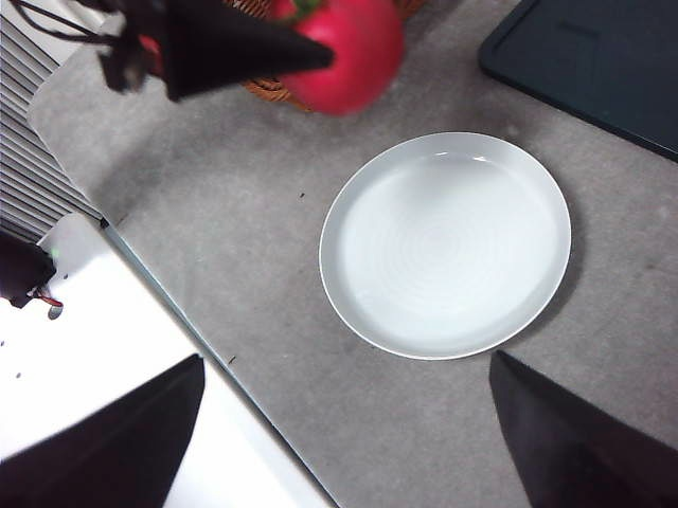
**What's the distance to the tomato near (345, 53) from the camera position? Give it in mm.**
The tomato near (345, 53) sits about 258mm away.

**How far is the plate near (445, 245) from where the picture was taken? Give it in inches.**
It's roughly 14in from the lens.

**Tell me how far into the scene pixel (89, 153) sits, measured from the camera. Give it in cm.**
It's 58cm away.

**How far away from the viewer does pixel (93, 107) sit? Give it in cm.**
It's about 62cm away.

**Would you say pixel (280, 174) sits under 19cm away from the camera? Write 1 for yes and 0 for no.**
0

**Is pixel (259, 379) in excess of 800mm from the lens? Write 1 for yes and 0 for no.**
0

